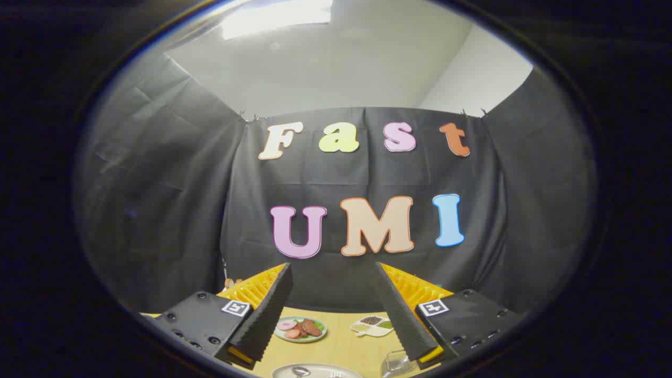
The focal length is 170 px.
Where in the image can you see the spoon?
(299,371)

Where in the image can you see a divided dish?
(372,325)

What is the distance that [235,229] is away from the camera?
0.87m

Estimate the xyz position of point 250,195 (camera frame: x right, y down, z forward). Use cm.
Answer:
(-51.5, 4.3, 95.8)

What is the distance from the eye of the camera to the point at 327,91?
2.11m

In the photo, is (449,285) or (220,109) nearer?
(449,285)

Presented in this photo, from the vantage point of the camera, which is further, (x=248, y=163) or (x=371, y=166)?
(x=248, y=163)

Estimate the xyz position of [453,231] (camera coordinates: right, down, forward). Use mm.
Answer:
(608, 244, 721)

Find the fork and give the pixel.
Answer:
(336,374)

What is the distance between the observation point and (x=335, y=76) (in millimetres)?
1855

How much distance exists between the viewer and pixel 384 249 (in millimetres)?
771

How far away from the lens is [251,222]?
2.922 ft

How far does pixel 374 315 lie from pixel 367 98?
2.80m

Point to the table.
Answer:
[341,348]

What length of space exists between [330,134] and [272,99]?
6.146 ft

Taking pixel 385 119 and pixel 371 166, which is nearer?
pixel 371 166

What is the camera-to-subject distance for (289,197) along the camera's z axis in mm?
929

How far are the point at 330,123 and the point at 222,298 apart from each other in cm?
116.0

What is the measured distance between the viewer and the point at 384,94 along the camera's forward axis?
212.6cm

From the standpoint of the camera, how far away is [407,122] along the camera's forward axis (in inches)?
38.81

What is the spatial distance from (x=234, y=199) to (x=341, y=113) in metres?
0.95
